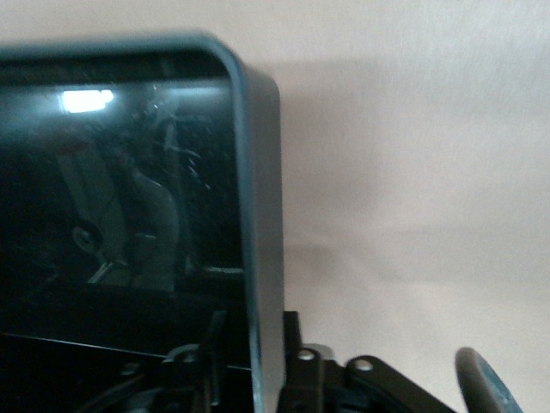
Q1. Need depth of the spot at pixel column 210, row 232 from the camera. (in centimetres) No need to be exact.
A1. 22 cm.

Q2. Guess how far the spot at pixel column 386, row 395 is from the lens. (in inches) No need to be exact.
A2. 4 in.

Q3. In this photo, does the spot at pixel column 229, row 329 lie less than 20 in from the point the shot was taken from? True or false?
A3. True.

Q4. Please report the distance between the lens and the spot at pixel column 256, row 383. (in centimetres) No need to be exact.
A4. 13 cm.

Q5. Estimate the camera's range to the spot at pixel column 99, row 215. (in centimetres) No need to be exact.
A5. 23 cm.

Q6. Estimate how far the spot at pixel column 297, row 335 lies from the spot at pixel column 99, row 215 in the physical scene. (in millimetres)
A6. 171 mm.

